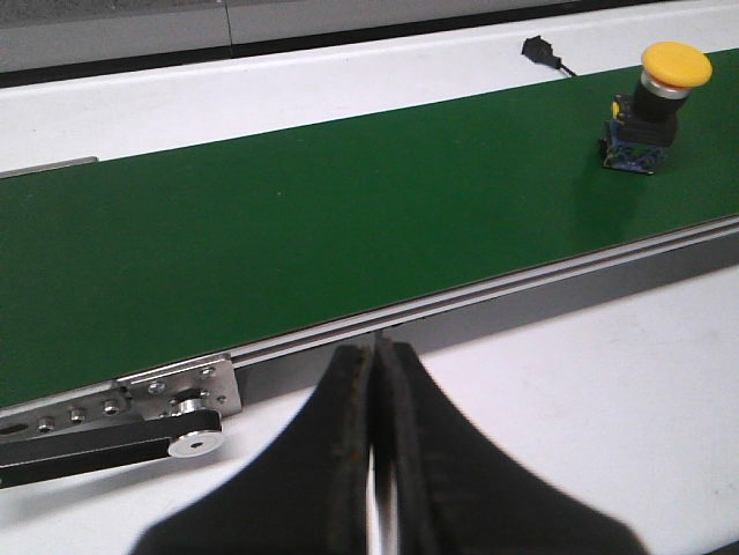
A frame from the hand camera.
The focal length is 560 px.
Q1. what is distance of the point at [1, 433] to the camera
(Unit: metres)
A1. 0.258 m

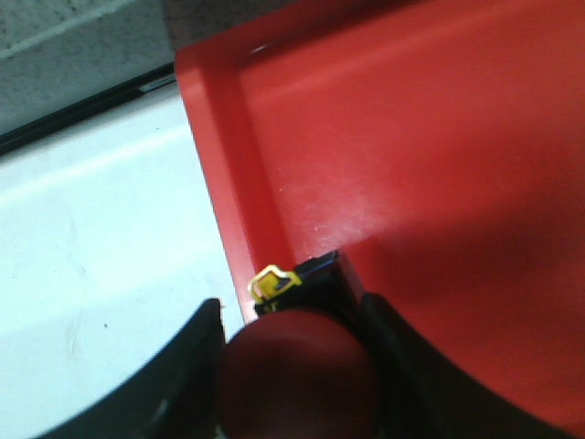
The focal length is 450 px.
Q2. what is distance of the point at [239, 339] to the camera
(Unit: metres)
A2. 0.092 m

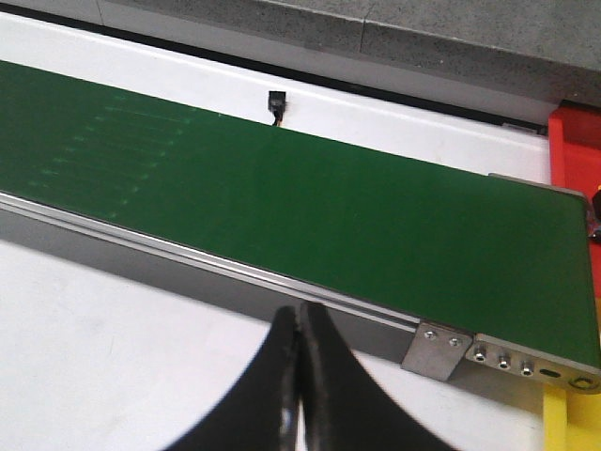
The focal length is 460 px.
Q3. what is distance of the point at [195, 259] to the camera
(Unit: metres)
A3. 0.327 m

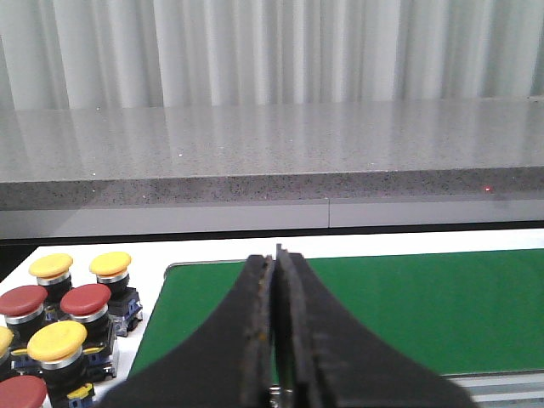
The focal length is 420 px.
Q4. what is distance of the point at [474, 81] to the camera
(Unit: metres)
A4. 1.032 m

